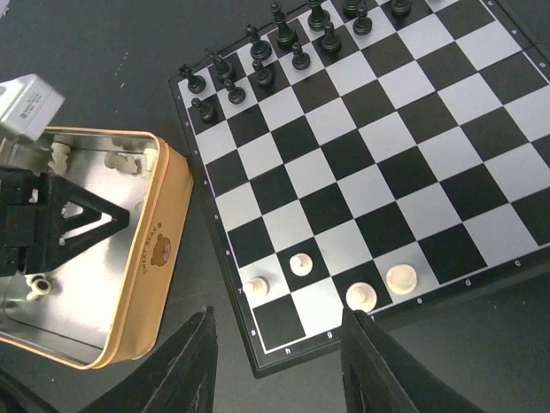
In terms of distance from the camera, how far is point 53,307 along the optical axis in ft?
1.059

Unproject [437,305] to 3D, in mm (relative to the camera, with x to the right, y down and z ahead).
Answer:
(104, 63, 223)

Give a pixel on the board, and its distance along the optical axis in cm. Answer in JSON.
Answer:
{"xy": [386, 163], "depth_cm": 25.5}

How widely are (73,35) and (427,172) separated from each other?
44.7cm

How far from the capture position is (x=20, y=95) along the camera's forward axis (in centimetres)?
22.2

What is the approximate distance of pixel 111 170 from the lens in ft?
1.130

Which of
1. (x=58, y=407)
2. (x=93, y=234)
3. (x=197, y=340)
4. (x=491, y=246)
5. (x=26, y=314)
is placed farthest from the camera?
(x=26, y=314)

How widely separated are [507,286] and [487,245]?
0.031 meters

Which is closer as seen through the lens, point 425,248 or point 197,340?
point 197,340

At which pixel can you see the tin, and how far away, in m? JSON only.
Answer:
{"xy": [152, 261], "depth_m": 0.274}

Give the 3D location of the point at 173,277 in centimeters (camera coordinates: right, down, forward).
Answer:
(-8.8, 6.2, 29.7)

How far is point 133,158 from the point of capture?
33.1 centimetres

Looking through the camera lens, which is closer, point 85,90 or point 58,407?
point 58,407

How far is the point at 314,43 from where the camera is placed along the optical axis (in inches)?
11.80

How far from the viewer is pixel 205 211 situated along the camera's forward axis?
0.947ft

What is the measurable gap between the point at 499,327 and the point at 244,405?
183mm

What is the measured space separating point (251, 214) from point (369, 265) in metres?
0.097

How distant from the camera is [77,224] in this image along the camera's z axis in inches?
11.80

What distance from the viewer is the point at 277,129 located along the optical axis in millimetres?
288
